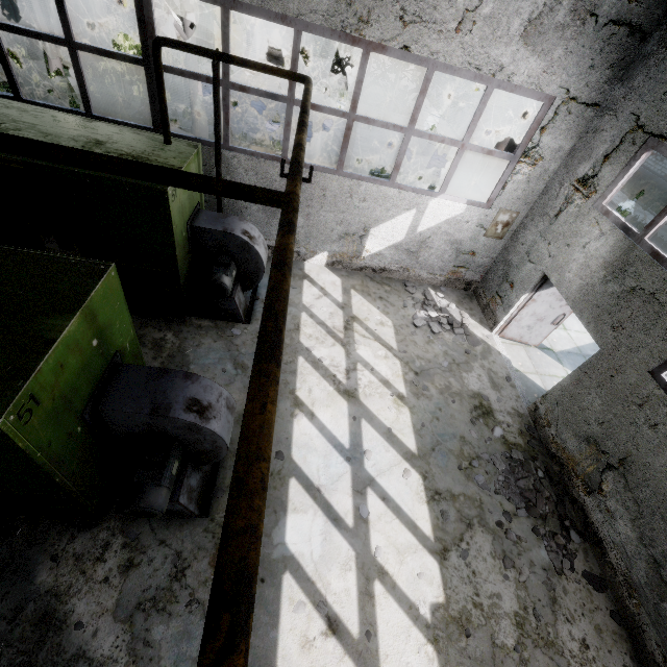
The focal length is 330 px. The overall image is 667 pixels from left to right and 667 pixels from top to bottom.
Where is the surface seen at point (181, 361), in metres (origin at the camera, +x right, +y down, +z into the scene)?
(-3.01, 0.55, 6.63)

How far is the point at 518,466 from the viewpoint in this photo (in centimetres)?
659

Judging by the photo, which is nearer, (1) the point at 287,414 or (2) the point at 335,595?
(2) the point at 335,595

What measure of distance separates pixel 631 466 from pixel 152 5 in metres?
11.3

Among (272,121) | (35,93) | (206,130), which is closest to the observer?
(206,130)

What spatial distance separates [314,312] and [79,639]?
6.59 meters

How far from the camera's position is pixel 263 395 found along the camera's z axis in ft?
4.45

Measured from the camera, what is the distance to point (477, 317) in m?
9.80

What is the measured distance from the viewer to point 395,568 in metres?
5.05

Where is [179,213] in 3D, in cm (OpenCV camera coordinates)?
(-270, -212, 586)

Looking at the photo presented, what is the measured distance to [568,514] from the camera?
627cm

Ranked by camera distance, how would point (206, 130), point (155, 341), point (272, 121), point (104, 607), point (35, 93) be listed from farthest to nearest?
point (272, 121) → point (35, 93) → point (206, 130) → point (155, 341) → point (104, 607)

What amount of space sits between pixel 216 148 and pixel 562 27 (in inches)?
264

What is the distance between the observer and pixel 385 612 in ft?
15.3

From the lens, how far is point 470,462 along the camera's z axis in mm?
6543

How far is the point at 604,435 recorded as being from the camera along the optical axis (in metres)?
5.95

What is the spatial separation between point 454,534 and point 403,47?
876cm

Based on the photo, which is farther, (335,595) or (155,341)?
(155,341)

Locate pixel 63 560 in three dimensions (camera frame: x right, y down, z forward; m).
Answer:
(-3.48, 2.92, 4.29)

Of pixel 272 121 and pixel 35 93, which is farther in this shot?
pixel 272 121

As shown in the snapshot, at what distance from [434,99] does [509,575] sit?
38033 mm

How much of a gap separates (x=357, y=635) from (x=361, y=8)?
9.81 metres

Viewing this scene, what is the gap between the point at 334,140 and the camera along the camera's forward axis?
17.8 meters
